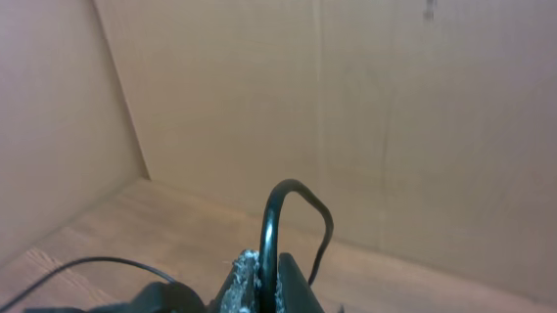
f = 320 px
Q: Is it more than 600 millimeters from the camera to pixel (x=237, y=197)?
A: yes
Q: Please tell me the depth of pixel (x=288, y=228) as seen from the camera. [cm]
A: 86.0
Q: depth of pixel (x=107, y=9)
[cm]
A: 86.6
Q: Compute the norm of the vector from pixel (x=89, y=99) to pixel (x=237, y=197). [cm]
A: 56.7
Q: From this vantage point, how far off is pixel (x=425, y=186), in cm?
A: 61.7
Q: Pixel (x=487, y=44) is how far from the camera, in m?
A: 0.462
